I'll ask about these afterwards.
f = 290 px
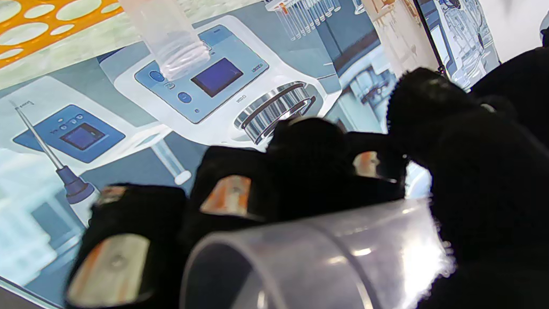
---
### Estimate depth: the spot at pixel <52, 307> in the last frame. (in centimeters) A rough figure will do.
About 44 cm.

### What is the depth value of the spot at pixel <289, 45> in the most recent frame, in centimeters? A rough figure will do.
Roughly 94 cm.

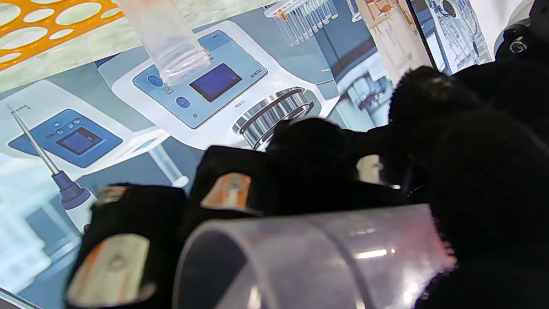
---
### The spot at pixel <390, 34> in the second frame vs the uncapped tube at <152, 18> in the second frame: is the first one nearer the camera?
no

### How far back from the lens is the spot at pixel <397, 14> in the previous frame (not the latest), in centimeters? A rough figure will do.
About 243 cm from the camera.

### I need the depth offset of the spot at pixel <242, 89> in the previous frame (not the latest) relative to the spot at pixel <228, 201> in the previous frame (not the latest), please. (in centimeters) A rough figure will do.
By about 68 cm.

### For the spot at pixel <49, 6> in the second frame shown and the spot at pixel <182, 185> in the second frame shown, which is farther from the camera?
The spot at pixel <182, 185> in the second frame shown is further away.

